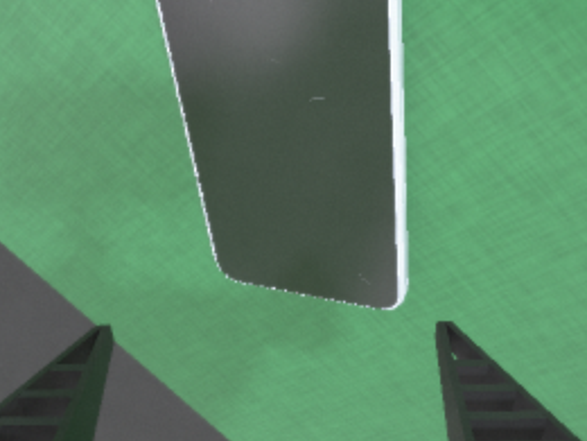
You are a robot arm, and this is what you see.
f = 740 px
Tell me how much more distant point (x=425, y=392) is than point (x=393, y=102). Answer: 9.5 centimetres.
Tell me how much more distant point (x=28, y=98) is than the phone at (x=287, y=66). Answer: 6.3 centimetres.
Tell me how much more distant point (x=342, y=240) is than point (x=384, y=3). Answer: 6.4 centimetres.
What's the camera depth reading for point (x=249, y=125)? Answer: 24.6 centimetres.
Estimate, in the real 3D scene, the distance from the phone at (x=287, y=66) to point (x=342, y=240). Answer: 6.9 centimetres.
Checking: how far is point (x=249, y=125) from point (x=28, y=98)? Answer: 9.8 centimetres.
